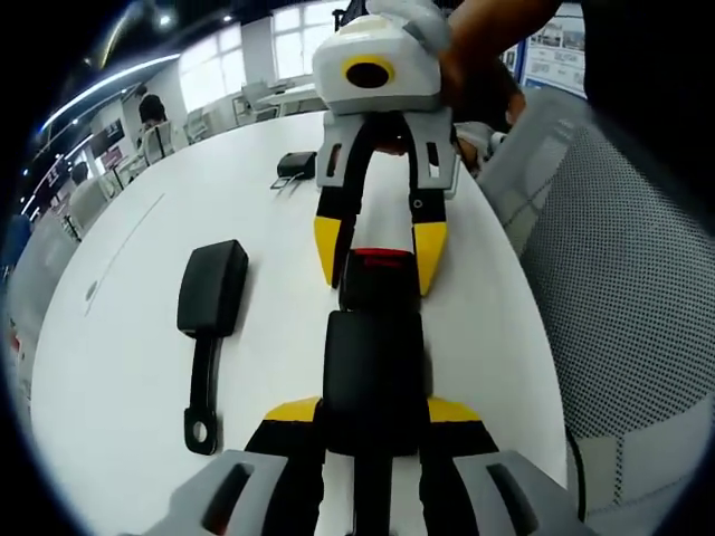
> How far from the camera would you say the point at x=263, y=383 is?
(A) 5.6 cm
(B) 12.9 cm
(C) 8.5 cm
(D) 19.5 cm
B
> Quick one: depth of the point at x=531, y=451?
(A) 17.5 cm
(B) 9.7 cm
B
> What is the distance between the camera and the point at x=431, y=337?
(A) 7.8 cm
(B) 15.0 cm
B
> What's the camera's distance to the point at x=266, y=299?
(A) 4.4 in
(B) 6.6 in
B
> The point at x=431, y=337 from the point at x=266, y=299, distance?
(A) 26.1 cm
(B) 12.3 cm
B
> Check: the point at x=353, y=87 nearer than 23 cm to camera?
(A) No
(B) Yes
B
